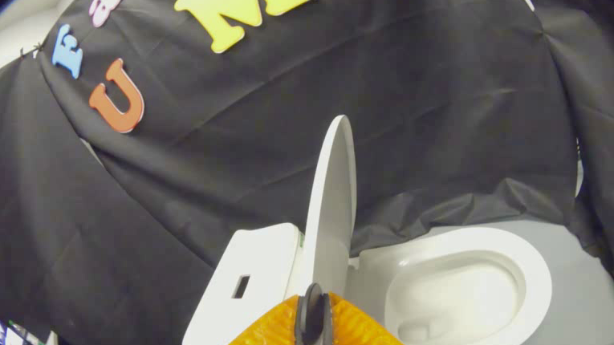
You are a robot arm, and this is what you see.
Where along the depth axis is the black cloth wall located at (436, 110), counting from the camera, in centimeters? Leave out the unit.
86.9
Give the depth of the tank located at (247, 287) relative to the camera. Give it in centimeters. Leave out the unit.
41.1
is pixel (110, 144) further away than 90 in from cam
no
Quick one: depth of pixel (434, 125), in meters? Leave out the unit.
0.905
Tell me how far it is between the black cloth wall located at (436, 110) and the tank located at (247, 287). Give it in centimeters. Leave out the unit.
90.9
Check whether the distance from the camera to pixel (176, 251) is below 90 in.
yes
